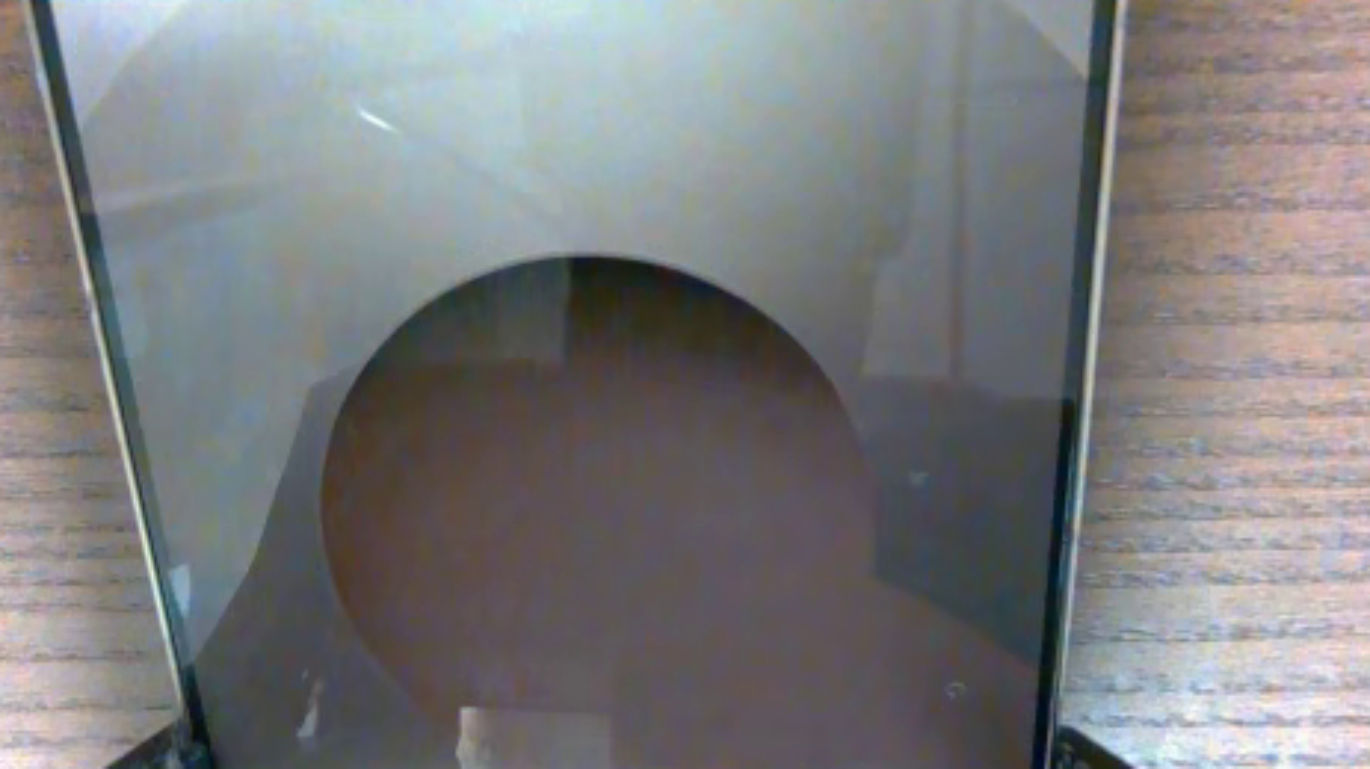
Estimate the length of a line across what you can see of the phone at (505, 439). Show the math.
Actual size ~ 7.7 cm
Endpoints: (125, 439), (1081, 439)
Size in pixels = 1081 - 125 = 956 px
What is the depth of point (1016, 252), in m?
0.072
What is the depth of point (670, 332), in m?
0.074
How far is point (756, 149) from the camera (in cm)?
6.9
